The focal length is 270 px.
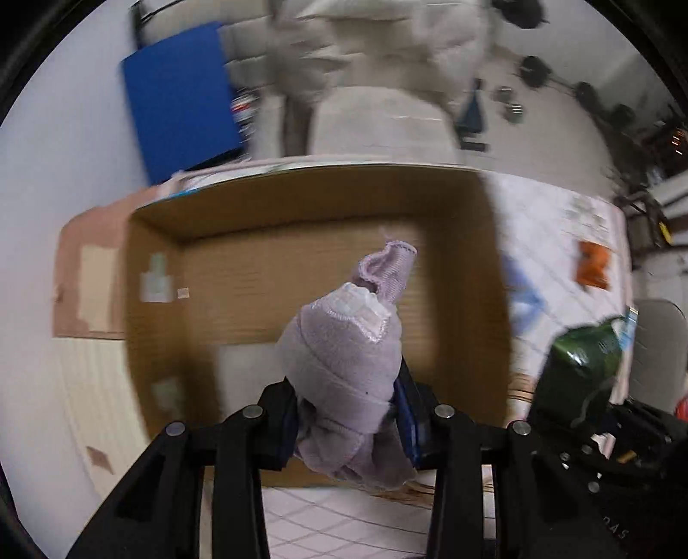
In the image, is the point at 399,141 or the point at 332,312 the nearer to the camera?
the point at 332,312

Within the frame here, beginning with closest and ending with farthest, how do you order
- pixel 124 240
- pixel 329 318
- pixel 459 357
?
1. pixel 329 318
2. pixel 124 240
3. pixel 459 357

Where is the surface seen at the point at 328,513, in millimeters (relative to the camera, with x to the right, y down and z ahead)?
(-24, 308, 263)

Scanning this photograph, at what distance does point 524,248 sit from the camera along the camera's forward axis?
11.66 inches

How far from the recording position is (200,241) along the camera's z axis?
0.902ft

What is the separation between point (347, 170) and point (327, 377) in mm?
153

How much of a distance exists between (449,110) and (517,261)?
23.75 inches

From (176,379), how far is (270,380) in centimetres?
12.3

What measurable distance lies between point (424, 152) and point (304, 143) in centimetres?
33.3

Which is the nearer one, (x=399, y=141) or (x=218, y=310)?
(x=218, y=310)

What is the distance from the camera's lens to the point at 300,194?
0.704ft

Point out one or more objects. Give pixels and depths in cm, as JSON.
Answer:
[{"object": "bundled lilac knitted cloth", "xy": [348, 370], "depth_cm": 9.2}, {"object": "open brown cardboard box", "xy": [301, 275], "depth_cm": 27.7}]

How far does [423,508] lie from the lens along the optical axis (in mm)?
266

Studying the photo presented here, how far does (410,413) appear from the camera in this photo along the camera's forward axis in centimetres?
8.7

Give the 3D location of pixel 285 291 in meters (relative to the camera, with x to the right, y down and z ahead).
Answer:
(-0.064, 0.002, 0.276)

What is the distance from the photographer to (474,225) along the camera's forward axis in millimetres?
210

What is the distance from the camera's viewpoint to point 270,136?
0.604 metres

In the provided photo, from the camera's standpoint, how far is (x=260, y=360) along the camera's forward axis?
22.5 centimetres
